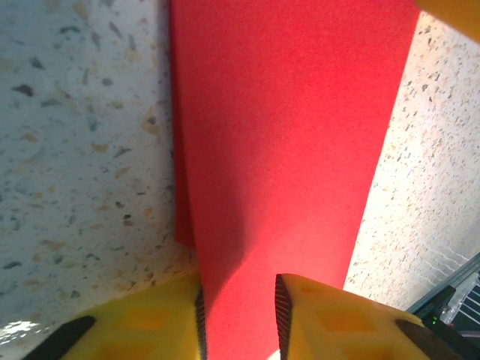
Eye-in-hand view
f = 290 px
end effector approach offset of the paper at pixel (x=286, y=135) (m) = 0.02
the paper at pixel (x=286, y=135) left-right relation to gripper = right
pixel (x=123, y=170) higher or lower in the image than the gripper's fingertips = higher
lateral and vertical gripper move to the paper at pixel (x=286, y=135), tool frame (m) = 0.01 right, 0.04 up
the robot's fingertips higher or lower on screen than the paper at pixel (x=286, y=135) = lower
